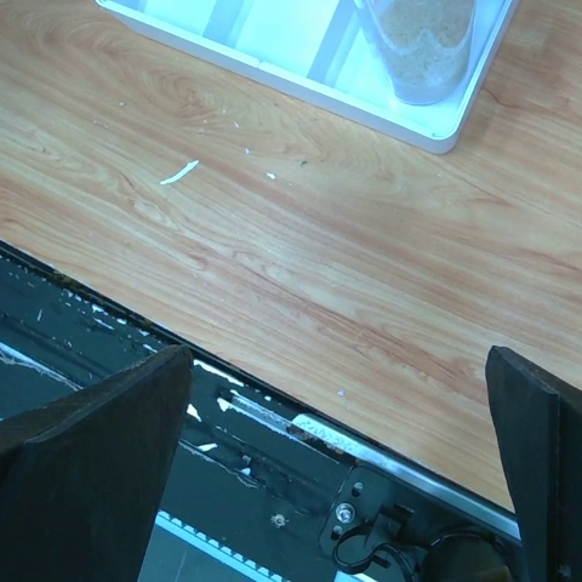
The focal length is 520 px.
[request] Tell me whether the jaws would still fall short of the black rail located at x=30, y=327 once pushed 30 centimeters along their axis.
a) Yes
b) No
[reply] b) No
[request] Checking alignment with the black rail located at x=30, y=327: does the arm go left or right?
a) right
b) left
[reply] b) left
